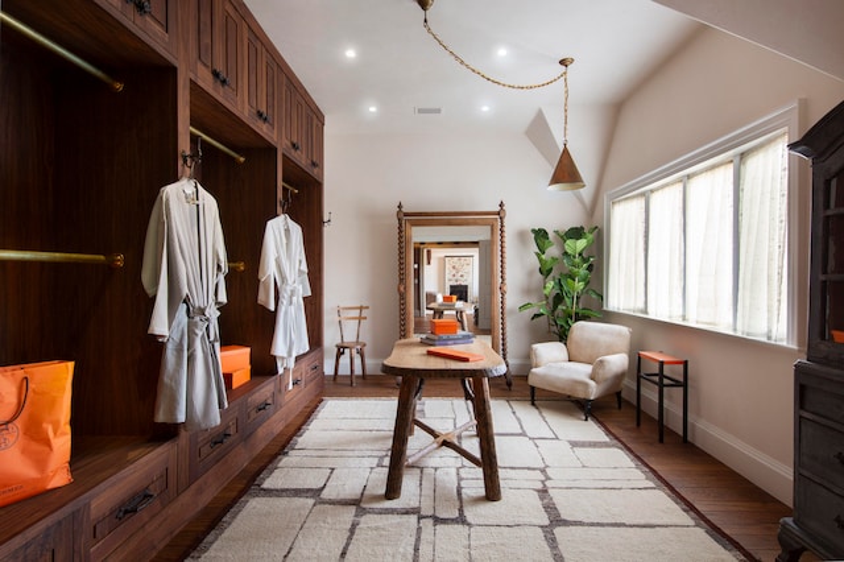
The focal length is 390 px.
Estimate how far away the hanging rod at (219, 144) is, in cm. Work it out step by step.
Edges: (189, 127), (244, 162)
Physical size: about 45.6 cm
Apparent size = sqrt((244 - 189)^2 + (162 - 127)^2) = 65 px
Depth = focal length * physical size / apparent size = 390 * 45.6 / 65 = 273.6 cm
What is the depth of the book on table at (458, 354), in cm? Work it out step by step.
Edges: (427, 349), (482, 359)
Physical size: about 31.8 cm
Apparent size = sqrt((482 - 427)^2 + (359 - 349)^2) = 56 px
Depth = focal length * physical size / apparent size = 390 * 31.8 / 56 = 221.5 cm
